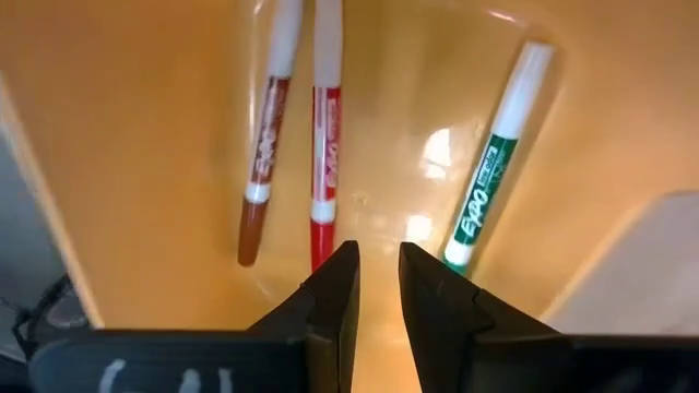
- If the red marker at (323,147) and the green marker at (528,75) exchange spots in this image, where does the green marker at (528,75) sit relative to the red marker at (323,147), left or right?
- Left.
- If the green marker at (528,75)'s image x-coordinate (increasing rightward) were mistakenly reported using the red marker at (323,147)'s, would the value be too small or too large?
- Too small.
